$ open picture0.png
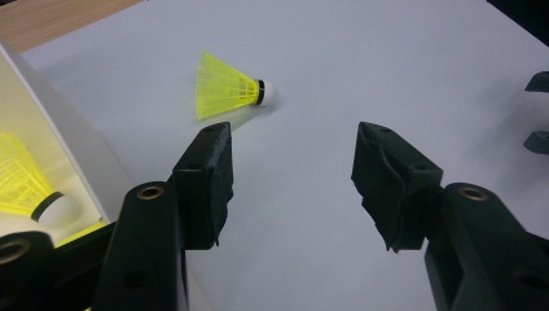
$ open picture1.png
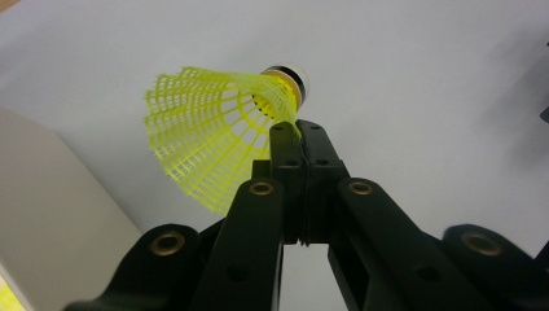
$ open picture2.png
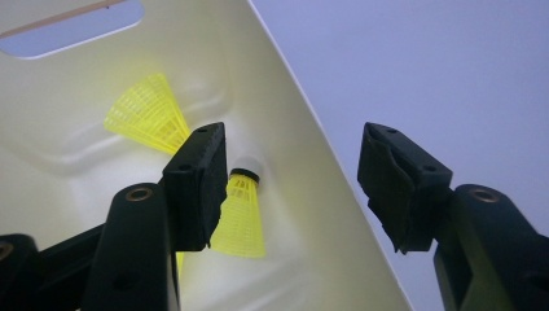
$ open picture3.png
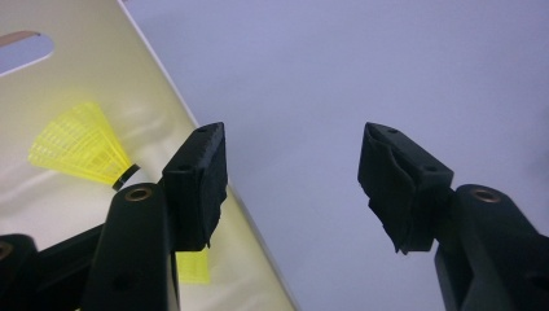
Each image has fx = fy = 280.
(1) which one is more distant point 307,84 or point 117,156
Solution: It would be point 307,84.
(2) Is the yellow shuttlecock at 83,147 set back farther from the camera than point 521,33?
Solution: No
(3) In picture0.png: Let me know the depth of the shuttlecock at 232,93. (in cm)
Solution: Depth: 26.8 cm.
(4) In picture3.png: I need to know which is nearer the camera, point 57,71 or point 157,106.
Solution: The nearer one is point 57,71.
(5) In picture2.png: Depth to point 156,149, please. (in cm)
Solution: Around 25.4 cm.
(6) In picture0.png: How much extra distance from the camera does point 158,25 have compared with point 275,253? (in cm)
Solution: Around 7.6 cm, I think.
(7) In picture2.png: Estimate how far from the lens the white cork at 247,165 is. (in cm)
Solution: Approximately 25.6 cm.
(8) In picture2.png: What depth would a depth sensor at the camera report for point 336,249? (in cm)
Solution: Somewhere near 25.6 cm.
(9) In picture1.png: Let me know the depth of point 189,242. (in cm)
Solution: Somewhere near 6.2 cm.
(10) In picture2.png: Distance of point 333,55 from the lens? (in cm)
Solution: 30.4 cm or so.
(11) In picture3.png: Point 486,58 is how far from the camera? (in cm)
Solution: 34.0 cm, roughly.
